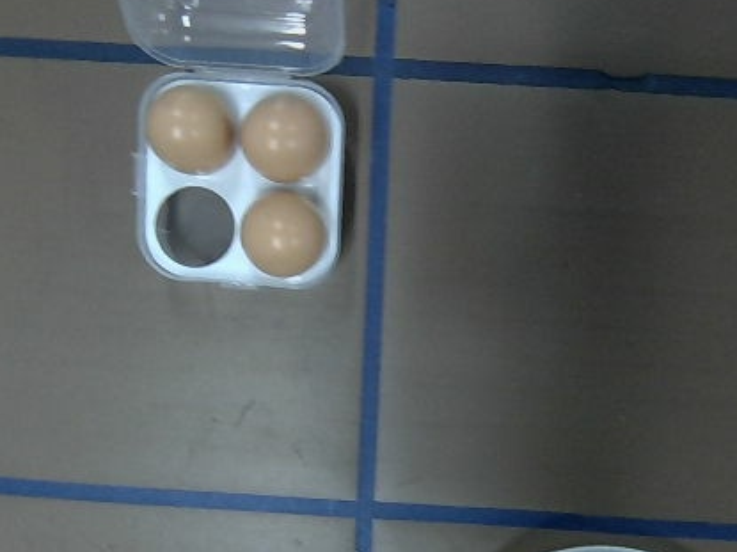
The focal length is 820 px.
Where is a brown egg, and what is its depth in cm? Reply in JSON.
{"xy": [283, 130], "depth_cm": 38.3}
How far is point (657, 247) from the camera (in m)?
0.44
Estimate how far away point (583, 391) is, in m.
0.45
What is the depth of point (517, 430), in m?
0.45
